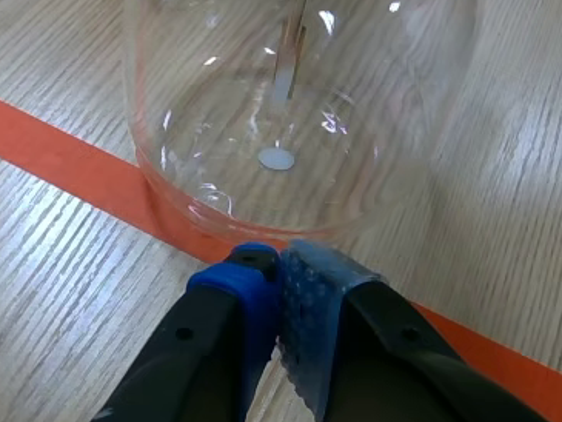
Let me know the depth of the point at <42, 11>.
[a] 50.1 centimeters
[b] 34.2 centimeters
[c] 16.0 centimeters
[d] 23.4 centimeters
[d] 23.4 centimeters

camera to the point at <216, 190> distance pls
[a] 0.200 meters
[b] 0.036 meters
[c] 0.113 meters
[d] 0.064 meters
[a] 0.200 meters

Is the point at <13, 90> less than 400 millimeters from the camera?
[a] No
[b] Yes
[b] Yes

